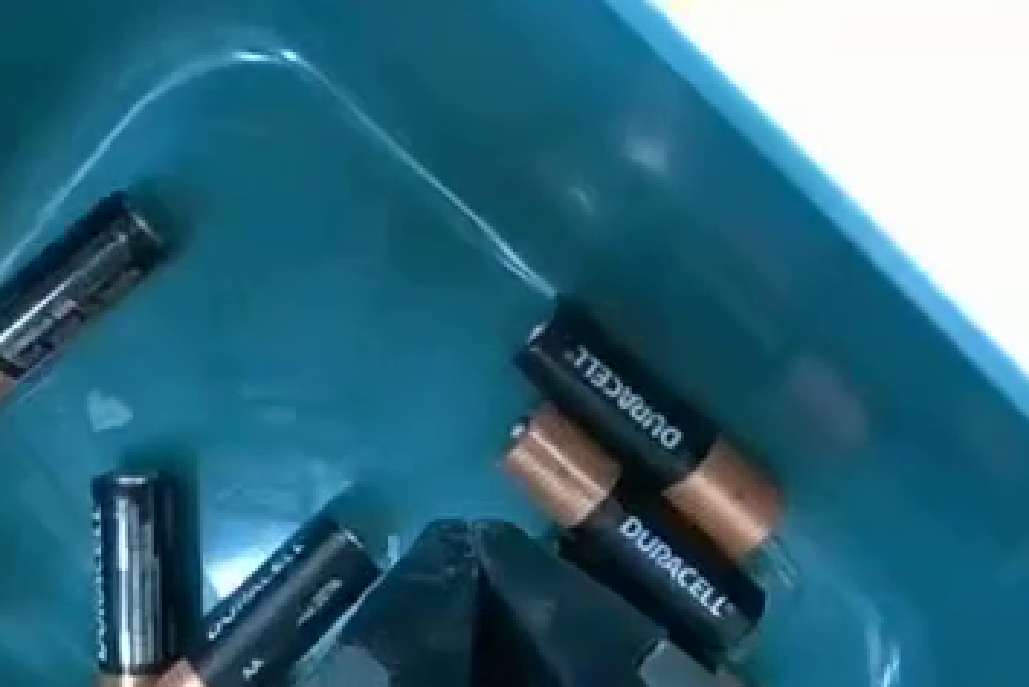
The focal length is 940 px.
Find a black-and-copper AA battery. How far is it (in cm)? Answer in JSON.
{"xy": [82, 273], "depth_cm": 14.8}
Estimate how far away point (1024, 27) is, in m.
0.148
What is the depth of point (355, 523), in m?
0.162
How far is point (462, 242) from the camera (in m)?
0.155
